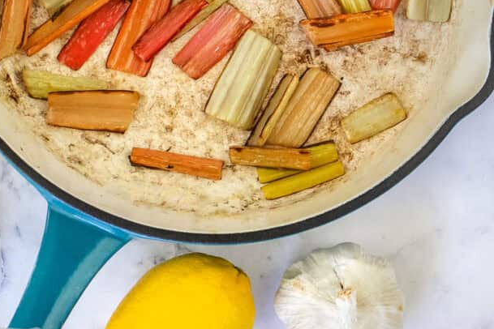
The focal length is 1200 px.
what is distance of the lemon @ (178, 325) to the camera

22.0 inches

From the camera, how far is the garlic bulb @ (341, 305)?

22.5 inches

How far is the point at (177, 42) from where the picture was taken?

24.3 inches

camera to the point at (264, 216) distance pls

23.9 inches

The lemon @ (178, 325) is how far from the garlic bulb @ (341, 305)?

3.1 inches

